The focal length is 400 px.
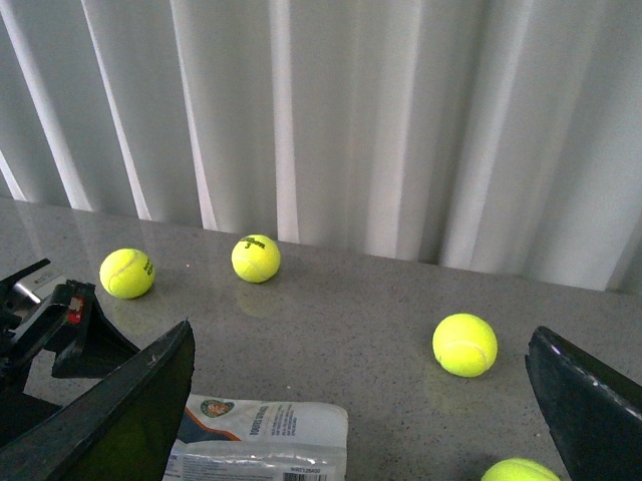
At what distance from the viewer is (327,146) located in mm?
610

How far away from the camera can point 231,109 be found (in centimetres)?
61.6

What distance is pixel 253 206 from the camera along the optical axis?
721 millimetres

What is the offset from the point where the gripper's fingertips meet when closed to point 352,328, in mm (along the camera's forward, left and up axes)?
(413, -32, -84)

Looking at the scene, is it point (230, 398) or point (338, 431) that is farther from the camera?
point (230, 398)

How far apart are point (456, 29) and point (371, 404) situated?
1.480 ft

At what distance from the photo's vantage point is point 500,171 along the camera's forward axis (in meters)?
0.538

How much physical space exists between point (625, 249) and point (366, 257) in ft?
1.225

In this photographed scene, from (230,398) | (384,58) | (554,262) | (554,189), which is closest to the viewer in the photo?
(230,398)

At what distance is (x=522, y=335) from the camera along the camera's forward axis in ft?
1.663

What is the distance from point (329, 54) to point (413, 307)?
364 millimetres

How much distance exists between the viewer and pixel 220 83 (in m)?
0.589

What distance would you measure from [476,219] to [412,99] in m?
0.198

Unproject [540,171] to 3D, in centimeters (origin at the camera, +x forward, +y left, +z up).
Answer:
(55.1, -30.4, 10.3)

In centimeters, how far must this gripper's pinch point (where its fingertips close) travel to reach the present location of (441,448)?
33.8

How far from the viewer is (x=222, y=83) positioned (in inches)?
23.23

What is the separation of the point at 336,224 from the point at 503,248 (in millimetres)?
269

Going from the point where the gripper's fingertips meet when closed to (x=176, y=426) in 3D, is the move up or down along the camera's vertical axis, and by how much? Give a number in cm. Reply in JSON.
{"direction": "down", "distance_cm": 1.9}

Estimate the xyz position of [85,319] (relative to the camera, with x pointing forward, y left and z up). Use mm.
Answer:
(273, 163, -51)

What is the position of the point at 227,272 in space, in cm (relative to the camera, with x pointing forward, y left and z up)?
(62.0, 14.6, -4.1)

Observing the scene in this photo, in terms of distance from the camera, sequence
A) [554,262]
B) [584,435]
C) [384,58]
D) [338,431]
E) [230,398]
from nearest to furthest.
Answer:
[584,435], [338,431], [230,398], [384,58], [554,262]

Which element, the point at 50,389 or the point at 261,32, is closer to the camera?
the point at 50,389

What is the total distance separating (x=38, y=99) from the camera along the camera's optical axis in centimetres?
65.6

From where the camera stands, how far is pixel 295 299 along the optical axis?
1.849ft

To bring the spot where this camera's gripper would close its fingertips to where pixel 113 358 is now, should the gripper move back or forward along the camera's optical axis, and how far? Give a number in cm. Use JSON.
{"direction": "forward", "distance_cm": 19.6}

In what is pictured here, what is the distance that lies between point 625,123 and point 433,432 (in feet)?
1.425

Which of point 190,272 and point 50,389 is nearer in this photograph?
point 50,389
